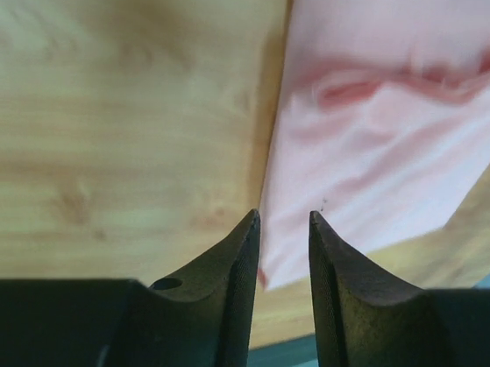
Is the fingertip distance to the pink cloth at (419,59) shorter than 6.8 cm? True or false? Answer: False
